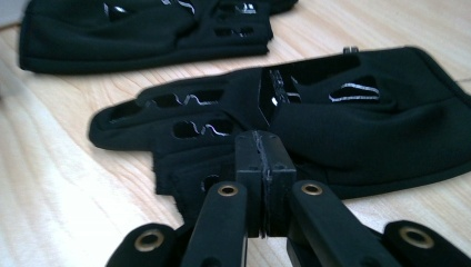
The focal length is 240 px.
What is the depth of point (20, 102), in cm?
15.7
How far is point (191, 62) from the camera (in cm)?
17.7
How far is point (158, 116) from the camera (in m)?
0.13
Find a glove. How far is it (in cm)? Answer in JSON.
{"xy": [89, 36], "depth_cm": 17.2}
